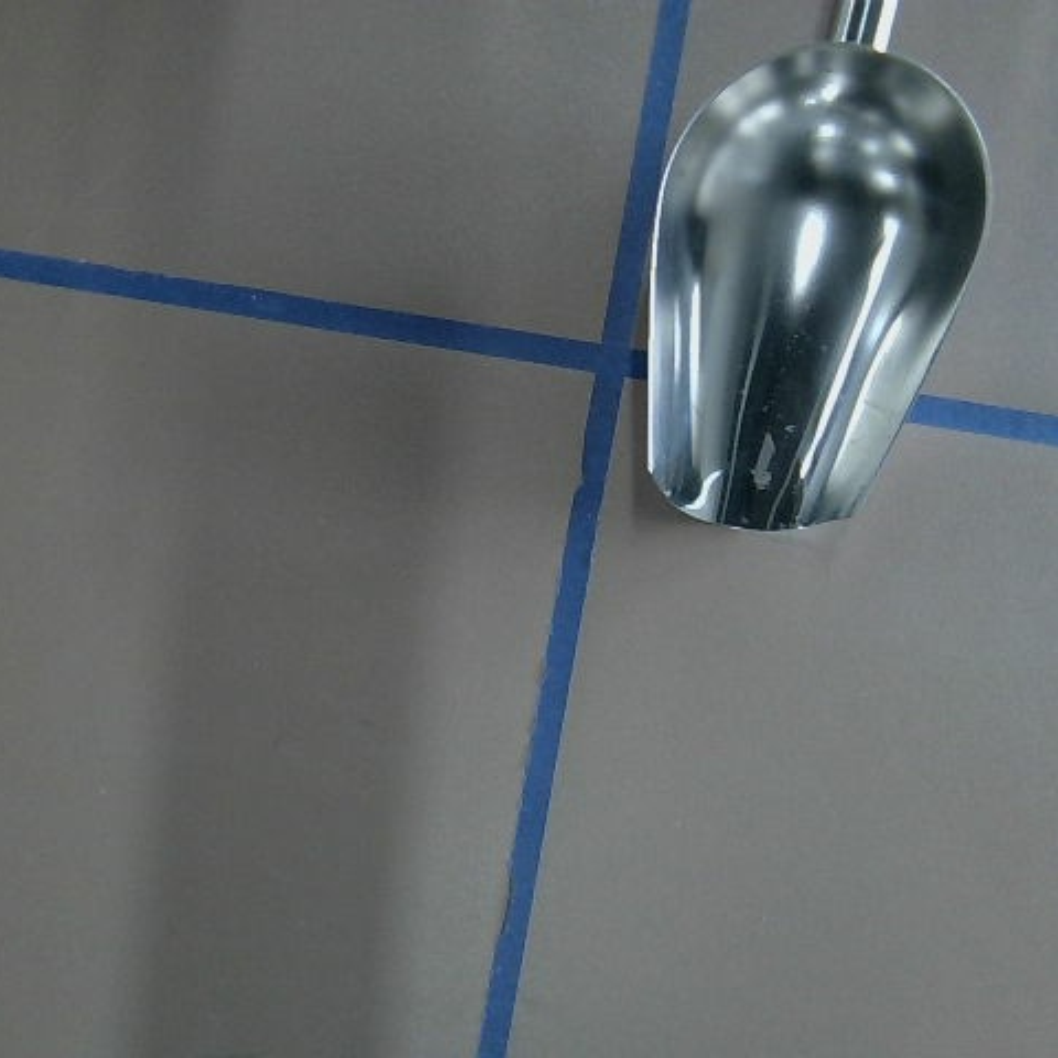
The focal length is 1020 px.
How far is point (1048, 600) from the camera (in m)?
0.344
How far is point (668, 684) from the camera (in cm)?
35.1
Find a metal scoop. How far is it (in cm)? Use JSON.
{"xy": [814, 289], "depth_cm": 30.8}
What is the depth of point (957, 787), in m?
0.347
